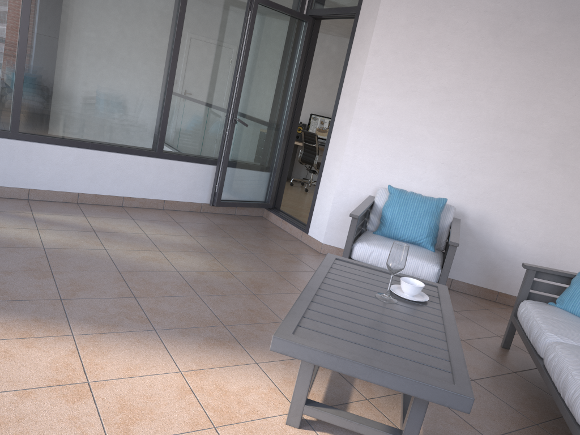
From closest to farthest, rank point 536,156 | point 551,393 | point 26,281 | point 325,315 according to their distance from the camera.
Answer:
point 325,315 → point 551,393 → point 26,281 → point 536,156

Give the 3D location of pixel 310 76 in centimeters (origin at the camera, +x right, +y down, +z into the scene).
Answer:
(37, -258, 922)

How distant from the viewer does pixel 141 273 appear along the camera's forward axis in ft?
10.8

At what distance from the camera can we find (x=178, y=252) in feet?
12.7

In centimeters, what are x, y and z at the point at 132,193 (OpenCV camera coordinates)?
(-150, -23, 479)

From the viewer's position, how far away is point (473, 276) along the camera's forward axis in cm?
441

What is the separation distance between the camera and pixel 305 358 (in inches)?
70.0

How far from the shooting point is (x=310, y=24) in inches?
199

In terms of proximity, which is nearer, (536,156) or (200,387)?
(200,387)

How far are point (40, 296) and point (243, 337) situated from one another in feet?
3.66

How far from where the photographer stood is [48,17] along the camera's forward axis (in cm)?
407

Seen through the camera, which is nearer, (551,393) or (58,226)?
(551,393)

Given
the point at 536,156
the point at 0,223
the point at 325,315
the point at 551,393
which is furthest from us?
the point at 536,156

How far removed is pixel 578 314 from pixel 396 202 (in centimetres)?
152

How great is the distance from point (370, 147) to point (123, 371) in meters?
2.95

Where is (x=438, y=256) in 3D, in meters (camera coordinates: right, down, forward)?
(1.13, 0.30, 3.84)

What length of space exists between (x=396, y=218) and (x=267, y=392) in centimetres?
211

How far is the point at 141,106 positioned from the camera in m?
4.66

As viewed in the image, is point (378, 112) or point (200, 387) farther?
point (378, 112)

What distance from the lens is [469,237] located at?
4363 millimetres

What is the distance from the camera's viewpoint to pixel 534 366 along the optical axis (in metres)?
3.23

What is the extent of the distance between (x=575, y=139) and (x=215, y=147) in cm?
326

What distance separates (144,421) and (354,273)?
1.31 metres
